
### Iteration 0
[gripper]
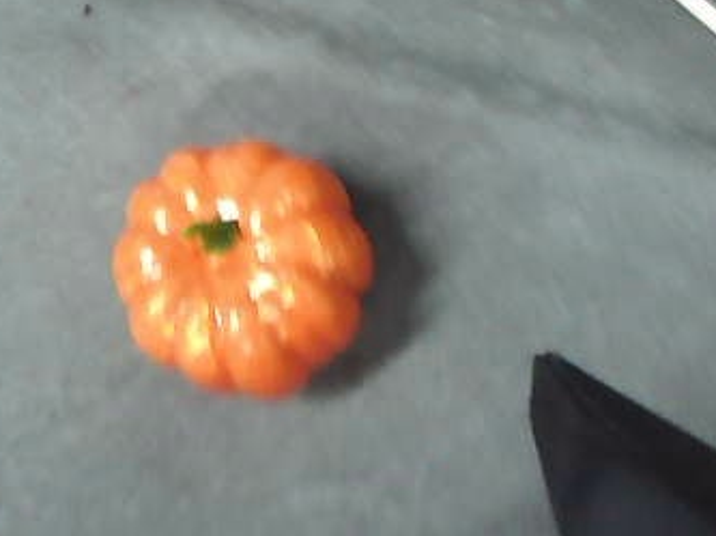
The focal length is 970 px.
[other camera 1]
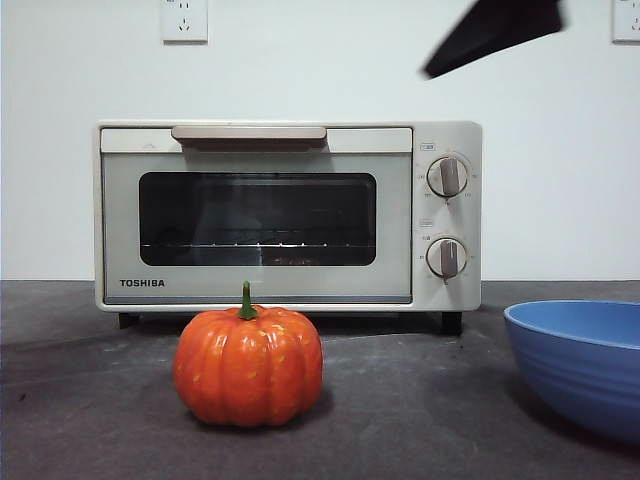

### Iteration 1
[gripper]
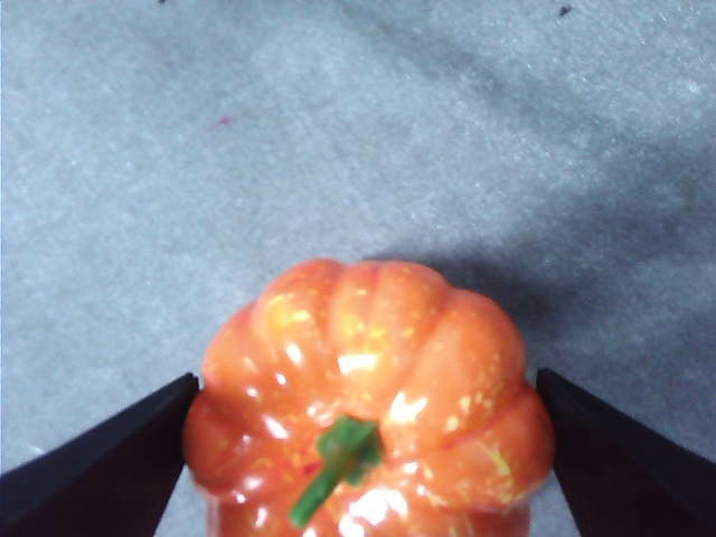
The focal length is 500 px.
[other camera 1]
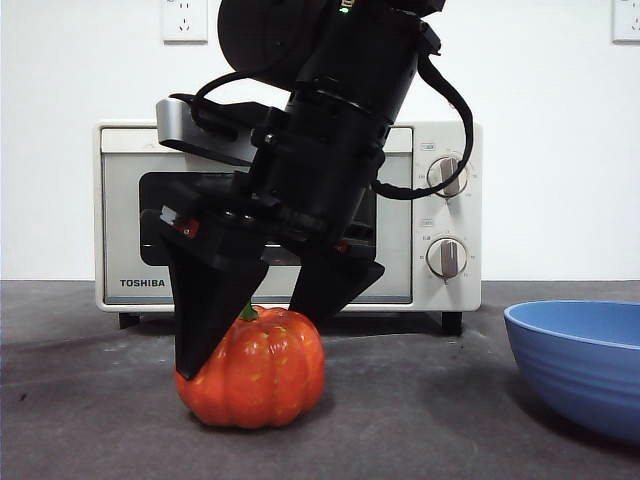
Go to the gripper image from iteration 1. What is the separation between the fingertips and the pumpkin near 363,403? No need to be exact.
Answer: 29 millimetres
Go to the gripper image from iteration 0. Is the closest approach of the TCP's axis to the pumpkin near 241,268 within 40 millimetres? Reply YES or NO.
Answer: NO
